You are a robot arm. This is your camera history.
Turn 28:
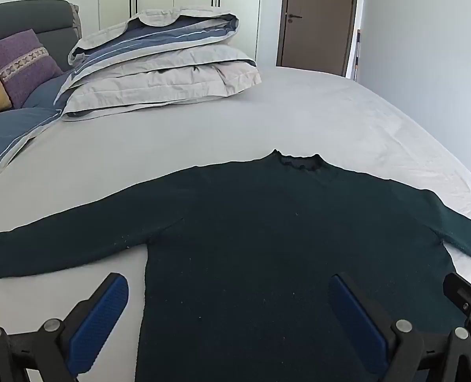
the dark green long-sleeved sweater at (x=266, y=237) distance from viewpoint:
31.9 centimetres
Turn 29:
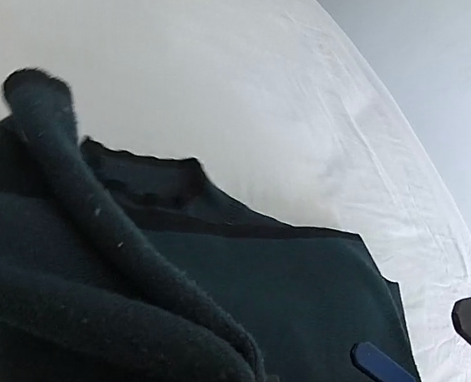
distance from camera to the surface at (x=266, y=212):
35.3 centimetres
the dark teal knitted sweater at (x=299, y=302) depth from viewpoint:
28.2 centimetres
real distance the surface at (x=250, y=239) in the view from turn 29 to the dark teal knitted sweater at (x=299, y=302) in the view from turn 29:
6.1 centimetres
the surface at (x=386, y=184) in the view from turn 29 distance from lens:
55.8 centimetres
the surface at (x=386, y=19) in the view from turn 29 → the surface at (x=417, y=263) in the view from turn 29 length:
183.7 centimetres
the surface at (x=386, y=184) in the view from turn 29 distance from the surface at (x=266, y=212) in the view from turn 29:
28.9 centimetres
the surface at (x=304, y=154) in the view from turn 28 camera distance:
52.2 centimetres
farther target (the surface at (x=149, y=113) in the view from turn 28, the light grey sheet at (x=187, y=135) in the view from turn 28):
The surface at (x=149, y=113) in the view from turn 28
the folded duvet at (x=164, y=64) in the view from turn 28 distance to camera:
71.0 centimetres
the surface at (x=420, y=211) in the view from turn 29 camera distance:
57.7 centimetres
